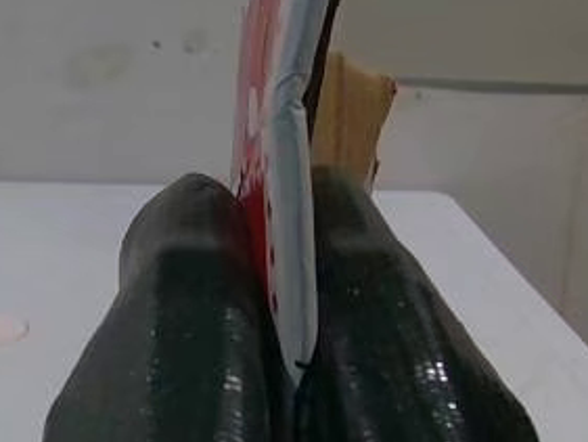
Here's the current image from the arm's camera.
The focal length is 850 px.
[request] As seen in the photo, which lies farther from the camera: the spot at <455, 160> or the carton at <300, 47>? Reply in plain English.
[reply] Of the spot at <455, 160> and the carton at <300, 47>, the one with the larger depth is the spot at <455, 160>.
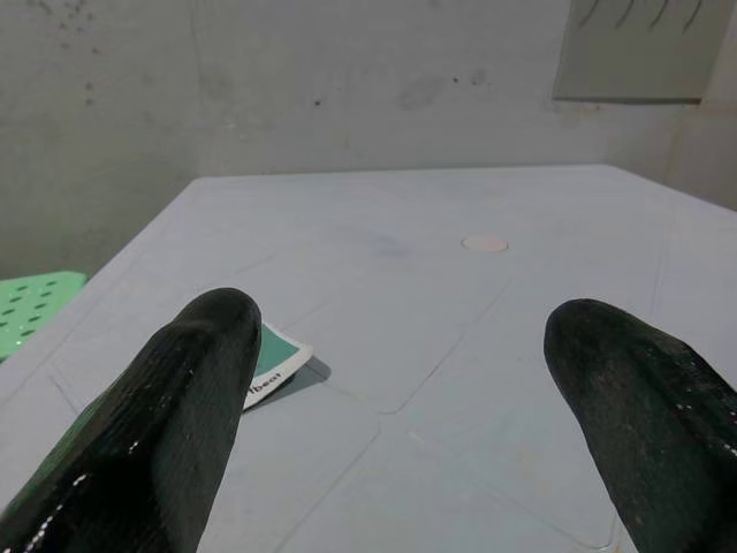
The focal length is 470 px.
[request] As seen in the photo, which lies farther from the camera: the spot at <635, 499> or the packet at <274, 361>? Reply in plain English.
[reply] Of the spot at <635, 499> and the packet at <274, 361>, the one with the larger depth is the packet at <274, 361>.
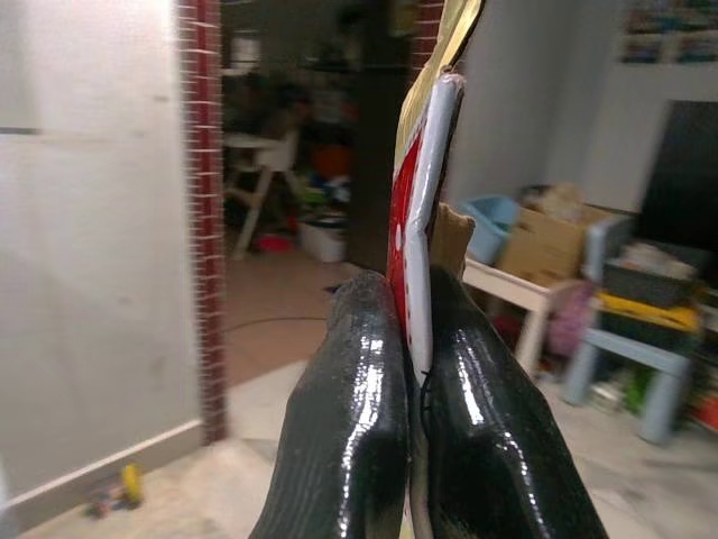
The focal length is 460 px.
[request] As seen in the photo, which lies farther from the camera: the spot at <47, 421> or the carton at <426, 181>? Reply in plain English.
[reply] Of the spot at <47, 421> and the carton at <426, 181>, the one with the larger depth is the spot at <47, 421>.
